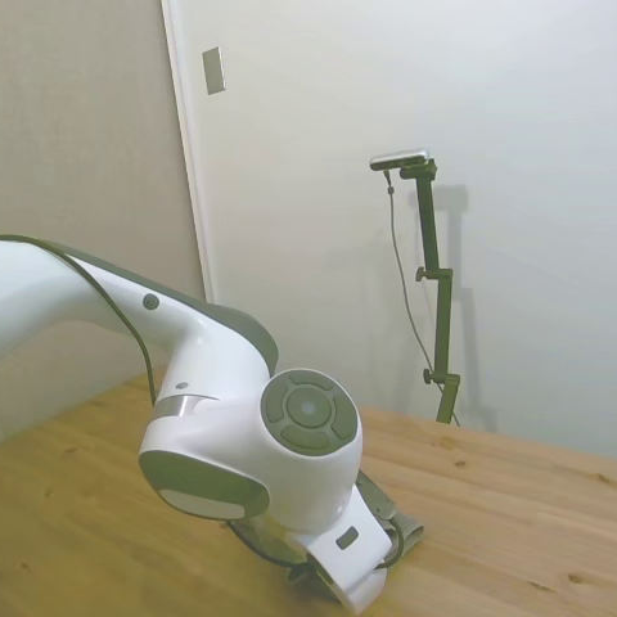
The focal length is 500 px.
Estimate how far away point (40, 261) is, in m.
0.373
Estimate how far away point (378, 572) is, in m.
0.451
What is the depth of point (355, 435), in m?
0.356
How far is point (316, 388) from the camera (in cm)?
36.7
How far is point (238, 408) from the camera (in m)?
0.373
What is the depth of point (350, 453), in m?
0.352
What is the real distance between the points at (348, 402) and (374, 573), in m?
0.191
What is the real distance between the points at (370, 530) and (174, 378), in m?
0.219
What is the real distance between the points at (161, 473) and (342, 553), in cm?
17.6
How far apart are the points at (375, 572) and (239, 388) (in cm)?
21.1
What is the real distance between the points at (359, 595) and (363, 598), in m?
0.008
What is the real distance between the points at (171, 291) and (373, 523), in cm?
27.3
